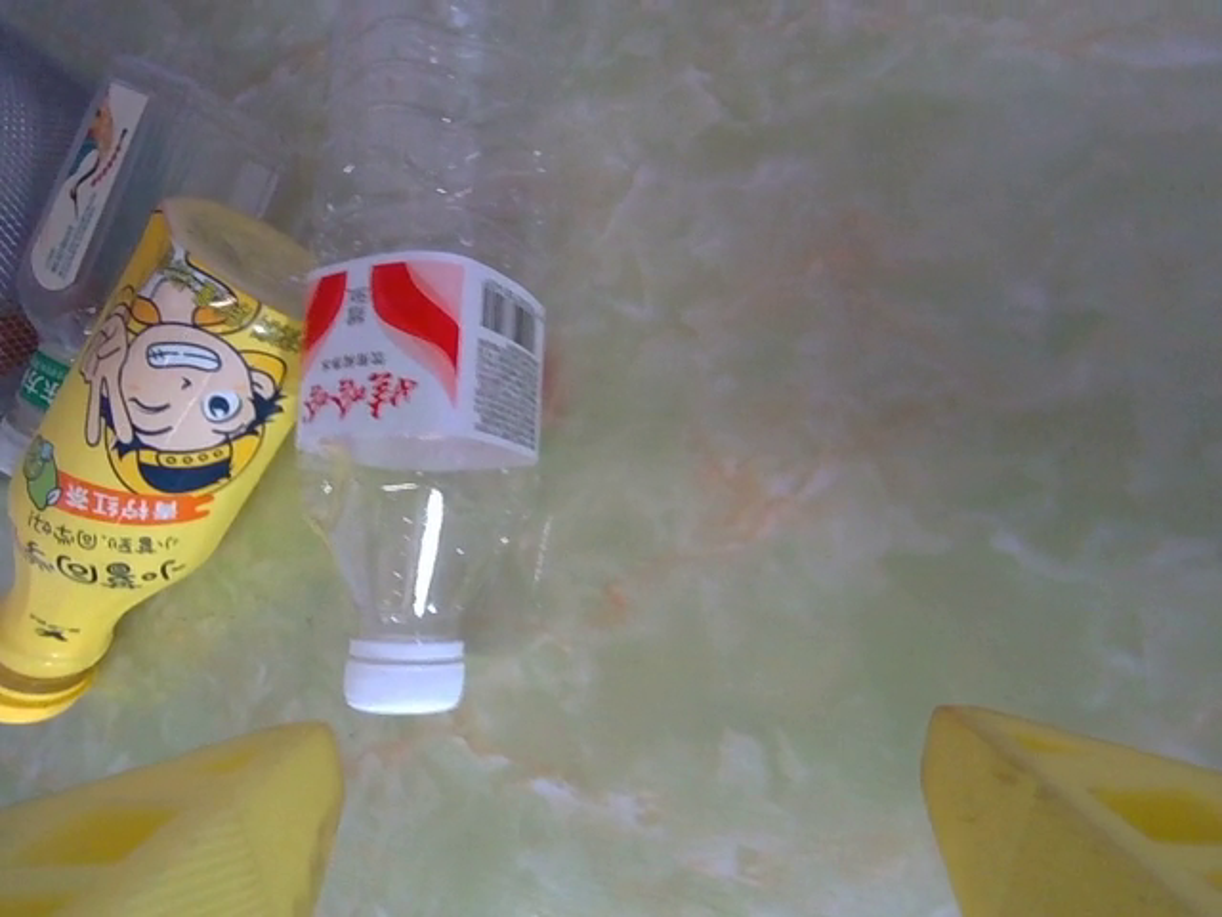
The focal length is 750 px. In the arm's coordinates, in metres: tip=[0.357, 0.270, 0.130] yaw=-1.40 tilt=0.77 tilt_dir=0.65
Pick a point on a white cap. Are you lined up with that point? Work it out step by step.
White cap: at (392, 677)
Going straight down, the gripper lands at: (810, 684)
Gap right in the image ≈ -0.099 m
Gap up in the image ≈ 0.005 m
Image right, in the arm's axes = (cos(yaw), sin(yaw)) = (cos(-1.40), sin(-1.40)) = (0.170, -0.985)
Image up, in the arm's axes = (-sin(yaw), cos(yaw)) = (0.985, 0.170)
Move = gap right · image right + gap up · image up = -0.099 · (0.170, -0.985) + 0.005 · (0.985, 0.170) = (-0.012, 0.098) m
New position = tip + move = (0.357, 0.270) + (-0.012, 0.098) = (0.345, 0.368) m
Length of the move = √((-0.012)² + 0.098²) = 0.099 m
Lined up (within 0.02 m)? 0.099 ≥ 0.02, so no
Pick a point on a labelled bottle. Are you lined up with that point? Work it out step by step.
Labelled bottle: at (422, 371)
Going straight down, the gripper lands at: (810, 684)
Gap right in the image ≈ -0.078 m
Gap up in the image ≈ 0.081 m
Image right, in the arm's axes = (cos(yaw), sin(yaw)) = (cos(-1.40), sin(-1.40)) = (0.170, -0.985)
Image up, in the arm's axes = (-sin(yaw), cos(yaw)) = (0.985, 0.170)
Move = gap right · image right + gap up · image up = -0.078 · (0.170, -0.985) + 0.081 · (0.985, 0.170) = (0.067, 0.091) m
New position = tip + move = (0.357, 0.270) + (0.067, 0.091) = (0.424, 0.361) m
Length of the move = √(0.067² + 0.091²) = 0.113 m
Lined up (within 0.02 m)? 0.113 ≥ 0.02, so no
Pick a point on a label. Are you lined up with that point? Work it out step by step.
Label: at (79, 201)
Going straight down, the gripper lands at: (810, 684)
Gap right in the image ≈ -0.231 m
Gap up in the image ≈ 0.170 m
Image right, in the arm's axes = (cos(yaw), sin(yaw)) = (cos(-1.40), sin(-1.40)) = (0.170, -0.985)
Image up, in the arm's axes = (-sin(yaw), cos(yaw)) = (0.985, 0.170)
Move = gap right · image right + gap up · image up = -0.231 · (0.170, -0.985) + 0.170 · (0.985, 0.170) = (0.128, 0.256) m
New position = tip + move = (0.357, 0.270) + (0.128, 0.256) = (0.485, 0.526) m
Length of the move = √(0.128² + 0.256²) = 0.286 m
Lined up (within 0.02 m)? 0.286 ≥ 0.02, so no
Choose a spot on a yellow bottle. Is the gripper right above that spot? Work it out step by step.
Yellow bottle: at (167, 421)
Going straight down, the gripper lands at: (810, 684)
Gap right in the image ≈ -0.170 m
Gap up in the image ≈ 0.080 m
Image right, in the arm's axes = (cos(yaw), sin(yaw)) = (cos(-1.40), sin(-1.40)) = (0.170, -0.985)
Image up, in the arm's axes = (-sin(yaw), cos(yaw)) = (0.985, 0.170)
Move = gap right · image right + gap up · image up = -0.170 · (0.170, -0.985) + 0.080 · (0.985, 0.170) = (0.050, 0.181) m
New position = tip + move = (0.357, 0.270) + (0.050, 0.181) = (0.407, 0.451) m
Length of the move = √(0.050² + 0.181²) = 0.188 m
Lined up (within 0.02 m)? 0.188 ≥ 0.02, so no
